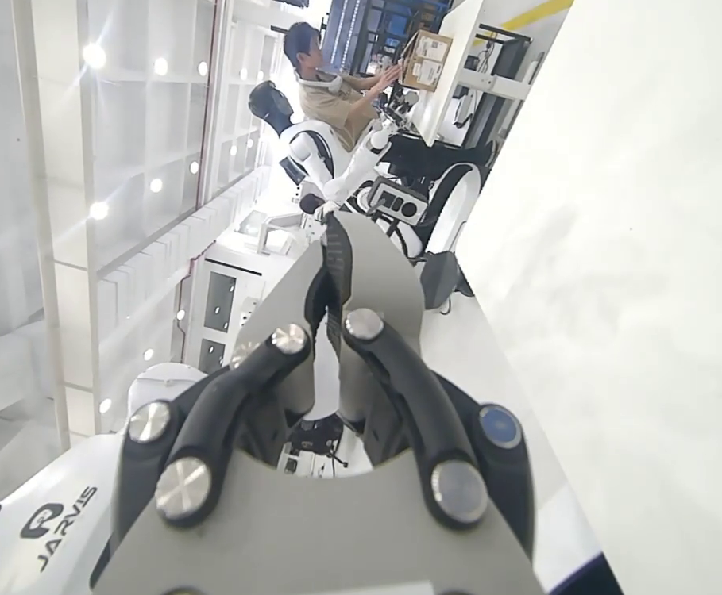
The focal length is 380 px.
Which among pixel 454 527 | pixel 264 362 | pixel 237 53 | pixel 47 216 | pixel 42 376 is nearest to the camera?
pixel 454 527

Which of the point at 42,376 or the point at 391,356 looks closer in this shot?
the point at 391,356

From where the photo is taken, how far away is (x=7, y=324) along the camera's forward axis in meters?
3.513

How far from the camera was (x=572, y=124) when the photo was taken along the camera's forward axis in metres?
0.426

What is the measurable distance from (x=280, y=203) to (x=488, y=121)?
443.6 centimetres

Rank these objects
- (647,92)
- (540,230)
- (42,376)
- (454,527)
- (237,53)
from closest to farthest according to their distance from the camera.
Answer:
(454,527)
(647,92)
(540,230)
(42,376)
(237,53)

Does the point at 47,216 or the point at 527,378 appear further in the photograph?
the point at 47,216

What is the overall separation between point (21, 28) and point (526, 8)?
151.16 inches

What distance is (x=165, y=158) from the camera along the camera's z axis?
4589mm

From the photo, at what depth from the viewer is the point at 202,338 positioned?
5911mm

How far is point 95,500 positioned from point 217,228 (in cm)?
584.1

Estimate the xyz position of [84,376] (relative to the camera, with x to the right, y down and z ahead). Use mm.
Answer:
(-3272, 917, 4184)

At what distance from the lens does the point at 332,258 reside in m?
0.114

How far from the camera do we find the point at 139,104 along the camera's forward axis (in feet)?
12.662

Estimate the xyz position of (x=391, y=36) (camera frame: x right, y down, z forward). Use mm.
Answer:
(337, -2635, 3262)

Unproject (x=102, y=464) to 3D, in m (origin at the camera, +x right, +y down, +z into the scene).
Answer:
(-0.293, 0.186, 0.416)

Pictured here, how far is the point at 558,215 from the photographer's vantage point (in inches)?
16.53

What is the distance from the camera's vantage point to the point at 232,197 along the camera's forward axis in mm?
5682

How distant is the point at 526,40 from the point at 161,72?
4.264 m

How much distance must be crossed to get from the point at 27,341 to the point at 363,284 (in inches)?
201.28

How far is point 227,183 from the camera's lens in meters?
5.983

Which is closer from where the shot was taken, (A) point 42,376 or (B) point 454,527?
(B) point 454,527

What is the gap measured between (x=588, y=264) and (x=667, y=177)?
0.097 meters
